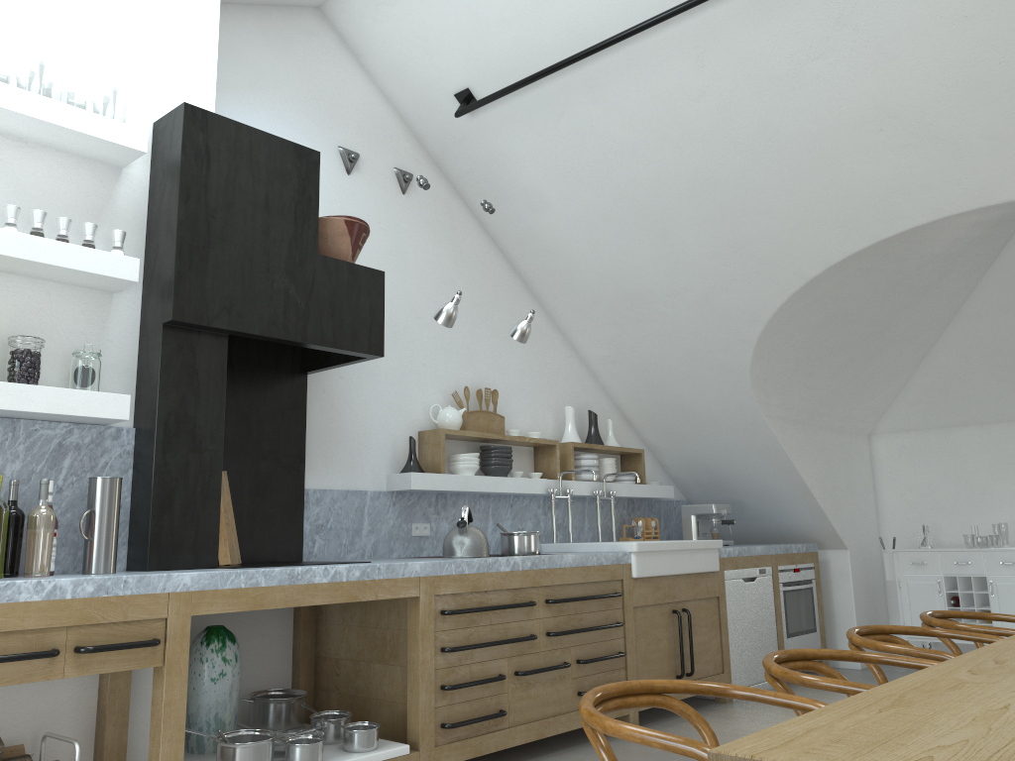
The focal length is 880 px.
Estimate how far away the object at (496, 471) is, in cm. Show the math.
Edge pixels: (480, 470), (511, 470)
True size ≈ 19.6 cm
Apparent size = 511 - 480 = 31 px
Distance from the camera = focal length × true size / apparent size = 880 × 19.6 / 31 = 556.4 cm
